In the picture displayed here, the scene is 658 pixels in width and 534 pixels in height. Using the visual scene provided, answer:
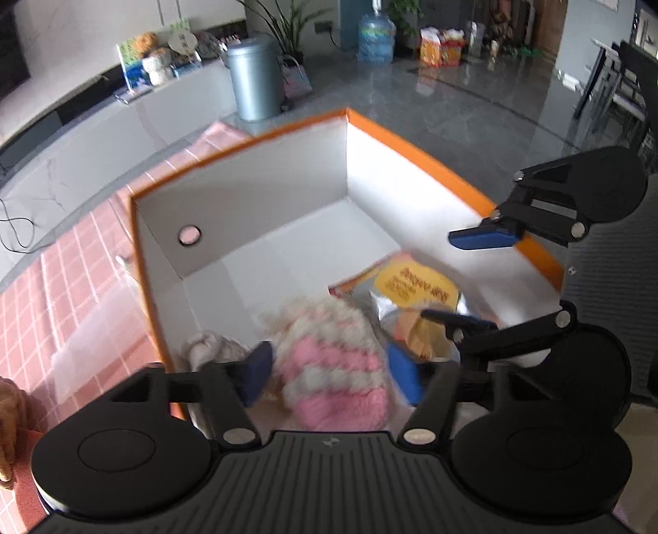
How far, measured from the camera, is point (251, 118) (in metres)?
1.333

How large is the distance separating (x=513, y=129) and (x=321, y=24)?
56.29 inches

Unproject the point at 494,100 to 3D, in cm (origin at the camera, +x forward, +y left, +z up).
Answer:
(153.8, -104.2, 113.4)

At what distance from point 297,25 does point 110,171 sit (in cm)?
127.3

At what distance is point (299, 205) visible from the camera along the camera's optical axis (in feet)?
1.016

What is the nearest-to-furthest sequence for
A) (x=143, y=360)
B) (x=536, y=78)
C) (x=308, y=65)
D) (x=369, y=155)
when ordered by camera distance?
(x=143, y=360), (x=369, y=155), (x=308, y=65), (x=536, y=78)

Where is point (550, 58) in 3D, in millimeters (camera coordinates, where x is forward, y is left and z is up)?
(2746, -3184, 3181)

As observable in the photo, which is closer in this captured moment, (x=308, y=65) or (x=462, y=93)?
(x=462, y=93)

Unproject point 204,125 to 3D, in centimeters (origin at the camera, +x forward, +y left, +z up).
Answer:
(131.8, 65.3, 76.4)

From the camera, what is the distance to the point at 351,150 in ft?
0.941

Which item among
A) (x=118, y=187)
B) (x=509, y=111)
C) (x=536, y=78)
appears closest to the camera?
(x=118, y=187)

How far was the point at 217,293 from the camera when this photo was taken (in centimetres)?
26.9

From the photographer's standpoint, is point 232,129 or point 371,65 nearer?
point 232,129

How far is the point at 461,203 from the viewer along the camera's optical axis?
20.6 centimetres

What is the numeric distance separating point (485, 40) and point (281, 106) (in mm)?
2739

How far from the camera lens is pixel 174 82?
1067mm

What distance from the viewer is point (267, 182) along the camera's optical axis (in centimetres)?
26.9

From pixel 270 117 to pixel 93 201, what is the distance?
957 millimetres

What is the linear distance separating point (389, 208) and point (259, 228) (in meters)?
0.130

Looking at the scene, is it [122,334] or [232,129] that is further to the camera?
[232,129]

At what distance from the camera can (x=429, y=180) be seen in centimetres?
22.4

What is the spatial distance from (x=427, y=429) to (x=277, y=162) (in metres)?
0.252

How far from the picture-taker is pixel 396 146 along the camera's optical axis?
23.4 cm
